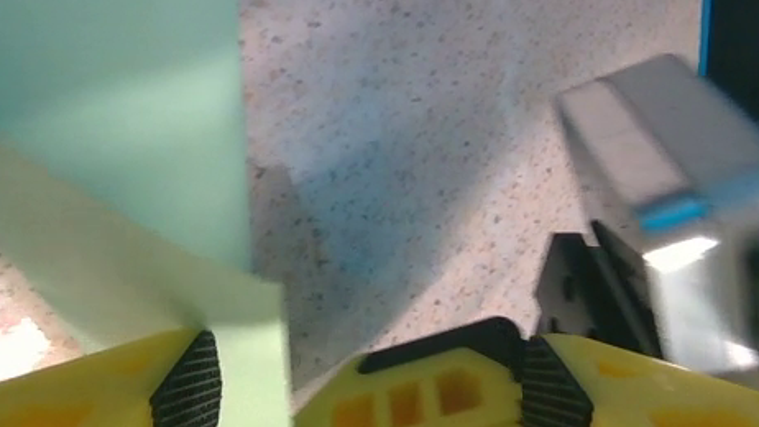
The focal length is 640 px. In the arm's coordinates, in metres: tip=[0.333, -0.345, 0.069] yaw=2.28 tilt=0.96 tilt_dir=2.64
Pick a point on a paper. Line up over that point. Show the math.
Paper: pixel (40, 12)
Going straight down, the gripper lands at: (271, 321)
Offset right in the picture: about -0.016 m
Offset up in the picture: about 0.051 m
Picture right, in the arm's axes = (cos(yaw), sin(yaw)) = (cos(2.28), sin(2.28)) = (-0.651, 0.759)
Picture up, in the arm's axes = (-sin(yaw), cos(yaw)) = (-0.759, -0.651)
Move = offset right * picture right + offset up * picture up = -0.016 * (-0.651, 0.759) + 0.051 * (-0.759, -0.651) = (-0.028, -0.045) m
Target = tip + move = (0.333, -0.345) + (-0.028, -0.045) = (0.305, -0.390) m
Length of the move = sqrt((-0.028)^2 + (-0.045)^2) = 0.053 m
Lined up to begin with (within 0.02 m)? 0.053 >= 0.02, so no
